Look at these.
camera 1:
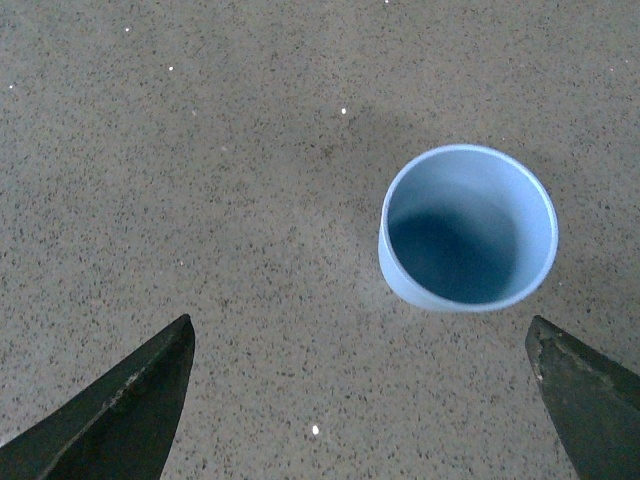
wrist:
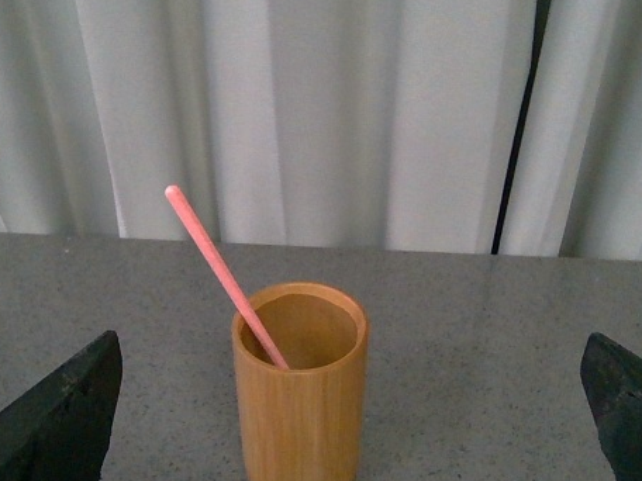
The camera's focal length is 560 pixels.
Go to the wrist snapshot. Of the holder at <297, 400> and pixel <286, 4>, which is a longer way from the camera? pixel <286, 4>
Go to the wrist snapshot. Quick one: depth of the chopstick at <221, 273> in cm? 31.9 cm
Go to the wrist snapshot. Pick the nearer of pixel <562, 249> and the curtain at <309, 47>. the curtain at <309, 47>
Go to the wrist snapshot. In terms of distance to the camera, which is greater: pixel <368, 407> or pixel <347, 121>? pixel <347, 121>
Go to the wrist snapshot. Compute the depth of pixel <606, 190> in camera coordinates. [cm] 60.5 cm
